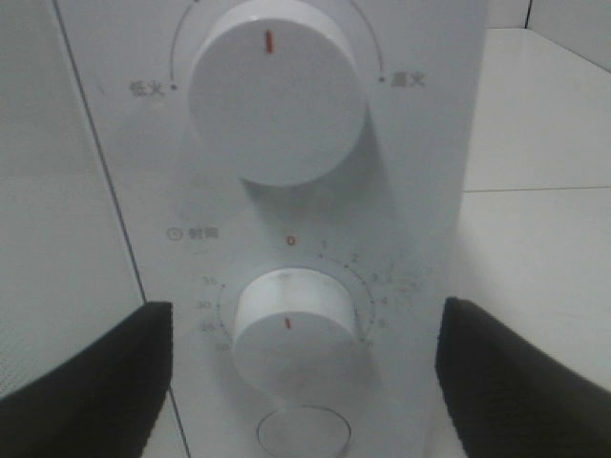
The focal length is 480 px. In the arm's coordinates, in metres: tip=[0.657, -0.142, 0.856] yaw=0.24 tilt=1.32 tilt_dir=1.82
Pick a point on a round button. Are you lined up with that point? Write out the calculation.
Round button: pixel (304, 434)
Where the gripper would land if lowered straight down: below the picture
Offset right in the picture ≈ 0.000 m
Offset up in the picture ≈ 0.020 m
Picture right, in the arm's axes = (cos(yaw), sin(yaw)) = (cos(0.24), sin(0.24)) = (0.971, 0.238)
Picture up, in the arm's axes = (-sin(yaw), cos(yaw)) = (-0.238, 0.971)
Move = offset right · picture right + offset up · picture up = 0.000 · (0.971, 0.238) + 0.020 · (-0.238, 0.971) = (-0.005, 0.019) m
Goal = tip + move = (0.657, -0.142) + (-0.005, 0.019) = (0.652, -0.123) m
Distance to move = √((-0.005)² + 0.019²) = 0.01965 m
Lined up (within 0.02 m)? 0.01965 < 0.02, so yes
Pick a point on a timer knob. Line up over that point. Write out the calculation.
Timer knob: pixel (291, 320)
Where the gripper would land if lowered straight down: below the picture
Offset right in the picture ≈ -0.004 m
Offset up in the picture ≈ 0.008 m
Picture right, in the arm's axes = (cos(yaw), sin(yaw)) = (cos(0.24), sin(0.24)) = (0.971, 0.238)
Picture up, in the arm's axes = (-sin(yaw), cos(yaw)) = (-0.238, 0.971)
Move = offset right · picture right + offset up · picture up = -0.004 · (0.971, 0.238) + 0.008 · (-0.238, 0.971) = (-0.006, 0.007) m
Goal = tip + move = (0.657, -0.142) + (-0.006, 0.007) = (0.651, -0.135) m
Distance to move = √((-0.006)² + 0.007²) = 0.009 m
Lined up to begin with (within 0.02 m)? 0.009 < 0.02, so yes
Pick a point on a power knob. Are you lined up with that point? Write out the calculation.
Power knob: pixel (278, 95)
Where the gripper would land if lowered straight down: below the picture
Offset right in the picture ≈ -0.006 m
Offset up in the picture ≈ 0.012 m
Picture right, in the arm's axes = (cos(yaw), sin(yaw)) = (cos(0.24), sin(0.24)) = (0.971, 0.238)
Picture up, in the arm's axes = (-sin(yaw), cos(yaw)) = (-0.238, 0.971)
Move = offset right · picture right + offset up · picture up = -0.006 · (0.971, 0.238) + 0.012 · (-0.238, 0.971) = (-0.009, 0.010) m
Goal = tip + move = (0.657, -0.142) + (-0.009, 0.010) = (0.648, -0.132) m
Distance to move = √((-0.009)² + 0.010²) = 0.013 m
Lined up (within 0.02 m)? 0.013 < 0.02, so yes
